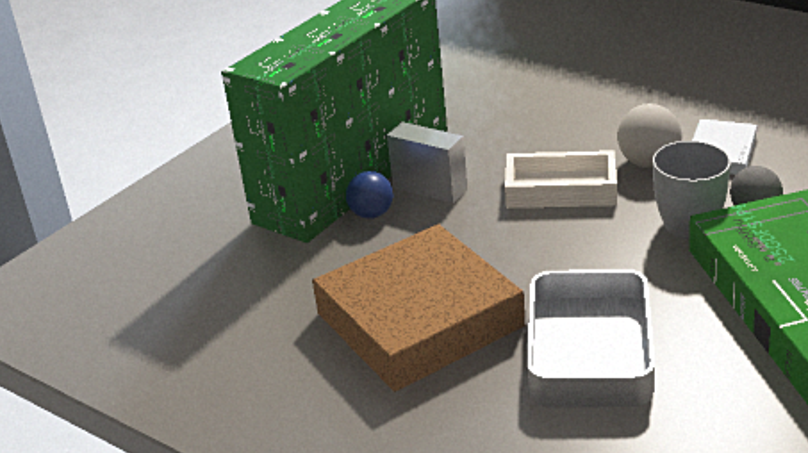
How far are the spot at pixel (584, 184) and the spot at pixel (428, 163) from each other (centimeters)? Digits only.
13.4
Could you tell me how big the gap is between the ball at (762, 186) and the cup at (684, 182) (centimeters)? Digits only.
0.9
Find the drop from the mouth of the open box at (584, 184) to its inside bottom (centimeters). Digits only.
1.6
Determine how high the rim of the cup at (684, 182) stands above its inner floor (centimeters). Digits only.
6.1
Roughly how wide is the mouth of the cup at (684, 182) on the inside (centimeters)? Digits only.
5.8
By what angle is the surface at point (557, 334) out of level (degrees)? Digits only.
0
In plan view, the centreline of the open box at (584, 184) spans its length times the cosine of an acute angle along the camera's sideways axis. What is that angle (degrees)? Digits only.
6
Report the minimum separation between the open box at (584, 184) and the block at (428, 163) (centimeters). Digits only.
3.5
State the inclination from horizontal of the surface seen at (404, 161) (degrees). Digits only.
90
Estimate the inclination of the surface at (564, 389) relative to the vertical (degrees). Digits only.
0
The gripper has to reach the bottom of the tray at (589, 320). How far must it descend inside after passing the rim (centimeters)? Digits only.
2.4
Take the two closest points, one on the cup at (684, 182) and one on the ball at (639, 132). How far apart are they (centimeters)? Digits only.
4.5
